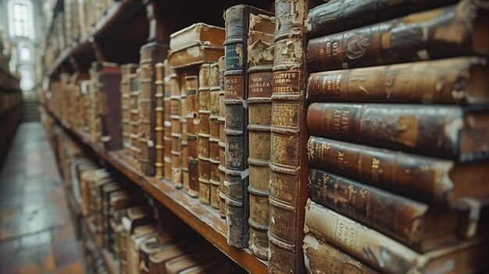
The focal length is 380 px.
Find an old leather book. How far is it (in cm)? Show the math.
Location: (258, 131)
Edges: (258, 255), (261, 16)
Apparent size = √((261 - 258)² + (255 - 16)²) = 239 px
True size ≈ 24.5 cm
Depth = focal length · true size / apparent size = 380 · 24.5 / 239 = 39.0 cm
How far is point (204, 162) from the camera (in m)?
0.531
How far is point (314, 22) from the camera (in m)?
0.332
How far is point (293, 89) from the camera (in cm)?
34.3
